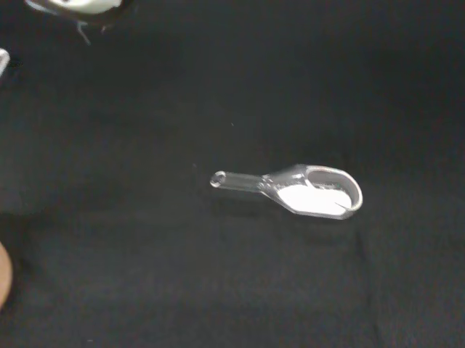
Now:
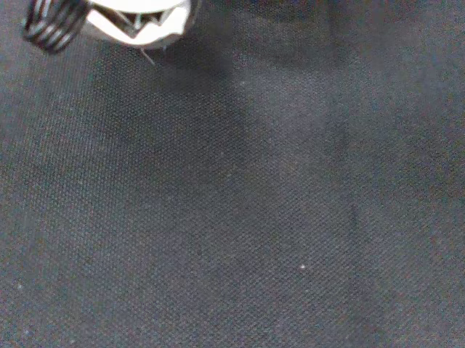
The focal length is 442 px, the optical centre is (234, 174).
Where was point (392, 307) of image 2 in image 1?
out of view
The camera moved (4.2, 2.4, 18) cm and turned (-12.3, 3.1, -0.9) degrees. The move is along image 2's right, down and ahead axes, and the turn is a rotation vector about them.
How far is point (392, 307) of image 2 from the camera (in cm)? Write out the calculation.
Same point in image 1: out of view, so can't triangulate
Estimated depth ≈ 10.9 cm
